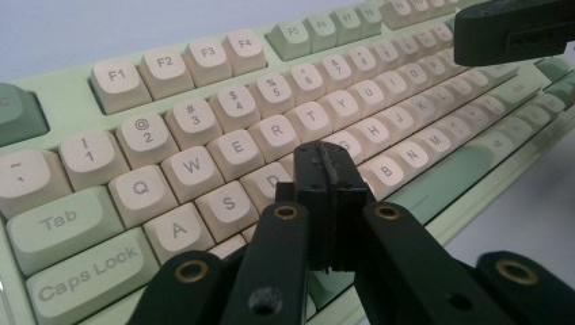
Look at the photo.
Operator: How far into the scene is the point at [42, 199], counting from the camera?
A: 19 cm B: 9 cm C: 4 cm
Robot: B
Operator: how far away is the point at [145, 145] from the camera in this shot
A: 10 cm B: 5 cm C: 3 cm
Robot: A
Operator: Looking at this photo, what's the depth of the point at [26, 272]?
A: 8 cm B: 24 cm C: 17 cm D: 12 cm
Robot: A
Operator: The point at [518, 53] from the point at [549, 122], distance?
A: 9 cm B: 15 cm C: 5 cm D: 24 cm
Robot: A
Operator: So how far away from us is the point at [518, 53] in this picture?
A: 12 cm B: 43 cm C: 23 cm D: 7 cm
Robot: A
